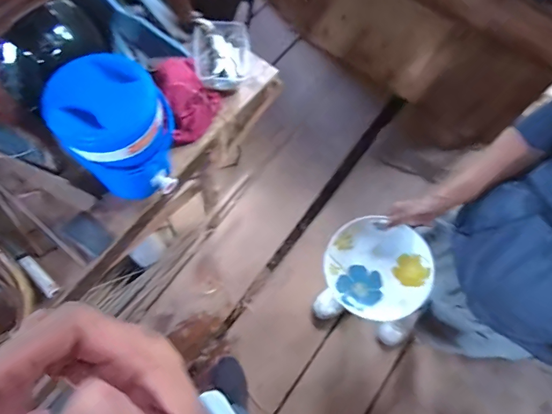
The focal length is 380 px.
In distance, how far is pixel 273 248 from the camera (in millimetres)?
1511

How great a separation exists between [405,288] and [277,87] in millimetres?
569

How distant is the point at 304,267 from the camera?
1.409 m

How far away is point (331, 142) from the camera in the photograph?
63.17 inches

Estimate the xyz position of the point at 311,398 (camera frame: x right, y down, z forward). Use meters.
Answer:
(0.124, 0.667, 1.332)

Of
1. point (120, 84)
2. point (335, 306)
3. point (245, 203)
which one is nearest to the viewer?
point (120, 84)

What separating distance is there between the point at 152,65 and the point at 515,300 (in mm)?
840

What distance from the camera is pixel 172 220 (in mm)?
1284

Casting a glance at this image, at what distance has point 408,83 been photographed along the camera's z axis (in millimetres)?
1699

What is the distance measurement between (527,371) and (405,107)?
112.7 cm

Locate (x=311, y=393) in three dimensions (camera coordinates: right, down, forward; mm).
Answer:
(124, 653, 1337)

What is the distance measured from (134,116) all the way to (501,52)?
142.9cm

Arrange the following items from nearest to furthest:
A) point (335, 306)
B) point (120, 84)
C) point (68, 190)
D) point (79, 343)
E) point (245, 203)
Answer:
point (79, 343) → point (120, 84) → point (68, 190) → point (335, 306) → point (245, 203)

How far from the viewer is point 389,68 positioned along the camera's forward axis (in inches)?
68.72

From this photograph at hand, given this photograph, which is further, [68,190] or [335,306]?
[335,306]

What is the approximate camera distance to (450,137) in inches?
65.55

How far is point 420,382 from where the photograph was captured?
135.2cm

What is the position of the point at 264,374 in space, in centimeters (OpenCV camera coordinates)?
(-4.2, 56.9, 129.5)

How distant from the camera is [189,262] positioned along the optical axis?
1.409 m

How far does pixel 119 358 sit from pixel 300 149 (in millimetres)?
1451

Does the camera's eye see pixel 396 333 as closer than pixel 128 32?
No

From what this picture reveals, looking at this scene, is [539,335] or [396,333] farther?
[396,333]

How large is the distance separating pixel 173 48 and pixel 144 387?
0.833 m
